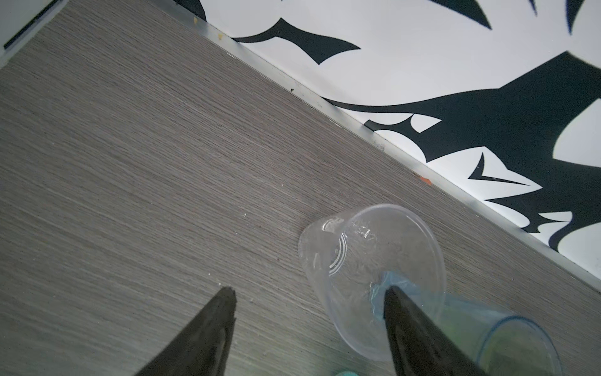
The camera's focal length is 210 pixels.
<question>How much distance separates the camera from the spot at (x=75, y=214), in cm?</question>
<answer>Approximately 20.8 cm.</answer>
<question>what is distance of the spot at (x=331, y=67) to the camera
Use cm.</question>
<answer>Approximately 27.8 cm.</answer>
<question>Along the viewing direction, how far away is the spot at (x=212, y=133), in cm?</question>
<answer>Approximately 25.4 cm.</answer>
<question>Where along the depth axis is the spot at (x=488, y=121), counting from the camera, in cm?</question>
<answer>Approximately 25.2 cm.</answer>
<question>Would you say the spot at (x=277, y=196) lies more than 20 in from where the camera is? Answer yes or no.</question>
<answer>No.</answer>
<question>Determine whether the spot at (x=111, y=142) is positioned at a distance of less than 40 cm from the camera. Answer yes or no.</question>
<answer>Yes.</answer>
